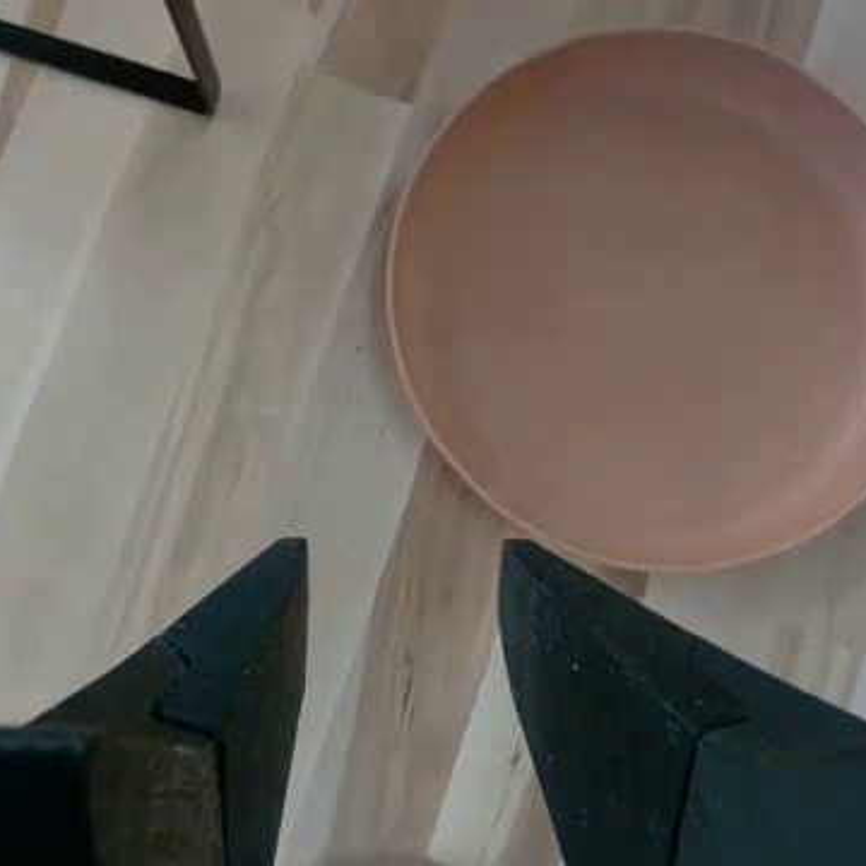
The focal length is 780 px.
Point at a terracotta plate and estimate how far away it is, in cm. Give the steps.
Pixel: (665, 275)
Edges: (469, 105), (860, 497)
Apparent size = √((860 − 469)² + (497 − 105)²) = 554 px
Physical size ≈ 19.1 cm
Distance = focal length × physical size / apparent size = 780 × 19.1 / 554 = 26.9 cm
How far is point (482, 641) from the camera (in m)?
0.27
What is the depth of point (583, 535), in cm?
27.0
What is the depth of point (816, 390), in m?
0.28
